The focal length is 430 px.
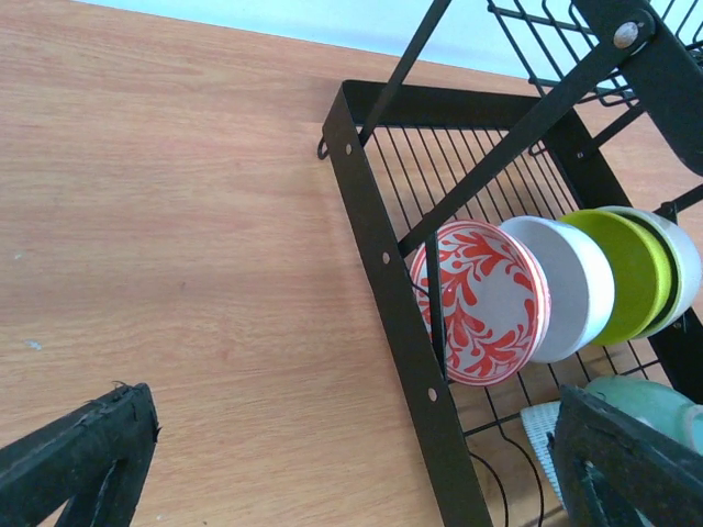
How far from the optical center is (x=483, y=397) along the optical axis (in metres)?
0.347

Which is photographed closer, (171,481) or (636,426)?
(636,426)

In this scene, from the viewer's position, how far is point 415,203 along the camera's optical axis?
412mm

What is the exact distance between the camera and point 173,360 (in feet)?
0.915

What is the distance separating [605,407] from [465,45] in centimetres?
51.8

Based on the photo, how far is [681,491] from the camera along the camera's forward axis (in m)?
0.058

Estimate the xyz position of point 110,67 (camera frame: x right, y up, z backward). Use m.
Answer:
(-0.199, 0.162, -0.358)

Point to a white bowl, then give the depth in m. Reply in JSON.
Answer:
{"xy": [571, 286], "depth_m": 0.289}

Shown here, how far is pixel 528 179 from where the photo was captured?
19.33 inches

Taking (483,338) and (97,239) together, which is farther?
(483,338)

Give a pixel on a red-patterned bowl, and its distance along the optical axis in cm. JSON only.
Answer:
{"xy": [483, 303], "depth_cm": 33.7}

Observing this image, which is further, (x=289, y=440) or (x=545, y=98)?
(x=289, y=440)

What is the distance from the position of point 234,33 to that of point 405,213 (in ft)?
0.812

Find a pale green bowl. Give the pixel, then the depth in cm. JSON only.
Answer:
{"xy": [655, 401], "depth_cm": 31.3}

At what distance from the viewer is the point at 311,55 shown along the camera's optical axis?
1.479 ft

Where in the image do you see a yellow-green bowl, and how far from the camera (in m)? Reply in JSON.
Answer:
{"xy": [626, 275], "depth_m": 0.328}

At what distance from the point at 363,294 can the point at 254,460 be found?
0.476 feet

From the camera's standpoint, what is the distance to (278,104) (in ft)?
1.328

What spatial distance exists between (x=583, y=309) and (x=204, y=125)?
12.82 inches

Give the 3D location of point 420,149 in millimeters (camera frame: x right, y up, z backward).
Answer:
(75, 115, -447)

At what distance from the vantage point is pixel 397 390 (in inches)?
12.75
